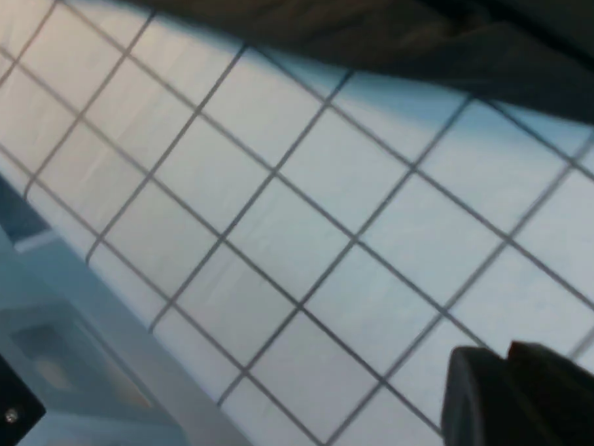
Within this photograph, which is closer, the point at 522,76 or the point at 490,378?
the point at 490,378

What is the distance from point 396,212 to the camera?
0.264 metres

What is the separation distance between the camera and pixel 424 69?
0.856 feet

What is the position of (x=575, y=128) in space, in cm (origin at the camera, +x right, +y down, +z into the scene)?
(11.4, -3.9, 24.8)

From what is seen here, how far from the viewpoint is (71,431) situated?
1.097 ft

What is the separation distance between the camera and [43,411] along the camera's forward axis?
30.0 cm

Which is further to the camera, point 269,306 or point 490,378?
point 269,306

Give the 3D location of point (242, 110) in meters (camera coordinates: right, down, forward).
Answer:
(-0.026, -0.054, 0.287)

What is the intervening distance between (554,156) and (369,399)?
12.9 cm

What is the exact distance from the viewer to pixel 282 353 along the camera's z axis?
0.273 m

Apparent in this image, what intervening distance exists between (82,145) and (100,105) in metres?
0.023

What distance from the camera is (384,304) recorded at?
26.3 centimetres

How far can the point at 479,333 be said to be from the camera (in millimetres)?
253

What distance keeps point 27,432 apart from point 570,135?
0.291 meters

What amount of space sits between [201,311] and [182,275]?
20 mm

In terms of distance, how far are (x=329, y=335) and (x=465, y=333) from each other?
0.059m

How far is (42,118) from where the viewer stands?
31.4 centimetres

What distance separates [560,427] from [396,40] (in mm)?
211

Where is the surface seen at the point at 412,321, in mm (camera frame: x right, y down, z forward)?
(50, 43, 260)

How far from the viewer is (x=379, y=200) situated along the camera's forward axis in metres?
0.267

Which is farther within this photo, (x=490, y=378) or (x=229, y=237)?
(x=229, y=237)
